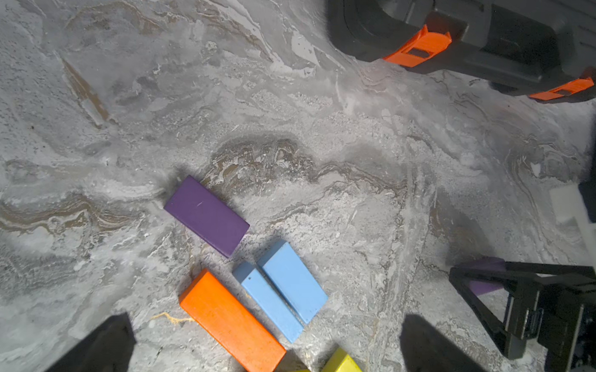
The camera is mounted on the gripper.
Prompt: Checking: how far is the spot at pixel column 569, row 69 from my camera right now?
Response: 32.7 cm

Prompt: What's the camera depth reading for the spot at pixel column 422, row 164?
Response: 32.7 cm

Prompt: Is the spot at pixel column 449, row 105 at less than 70 cm from the camera?
Response: yes

Prompt: How far would I have to move to get from the spot at pixel column 529, row 163 to the spot at pixel column 449, row 105 in a straight line?
Response: 15.3 cm

Prompt: Quick one: depth of the spot at pixel column 77, row 288?
Response: 17.8 cm

Prompt: Which of the spot at pixel column 529, row 163 and the spot at pixel column 104, row 78 is at the greater distance from the camera?
Response: the spot at pixel column 529, row 163

Prompt: I want to know how far the spot at pixel column 465, row 286 is from the camera.
Response: 32.4 cm

